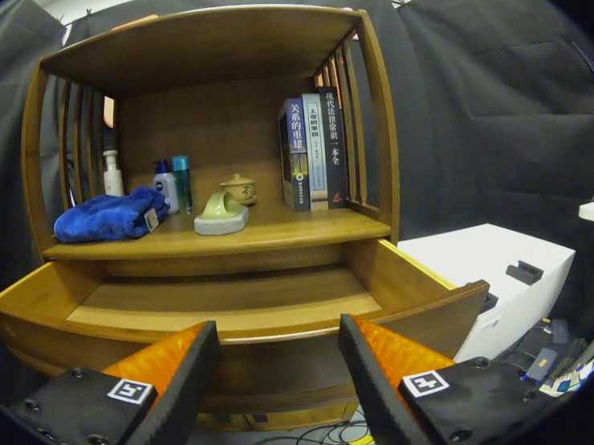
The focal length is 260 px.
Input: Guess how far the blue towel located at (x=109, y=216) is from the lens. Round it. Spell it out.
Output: Thirty-three centimetres.
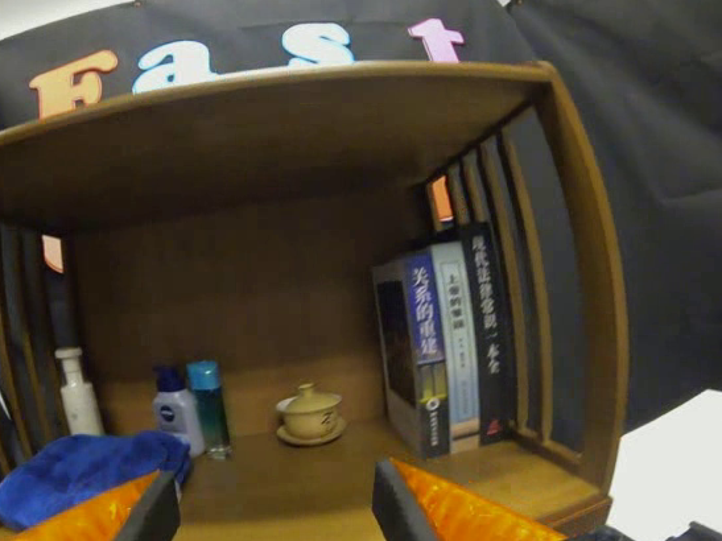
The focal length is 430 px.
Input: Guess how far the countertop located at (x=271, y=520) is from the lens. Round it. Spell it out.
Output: Thirty-two centimetres.
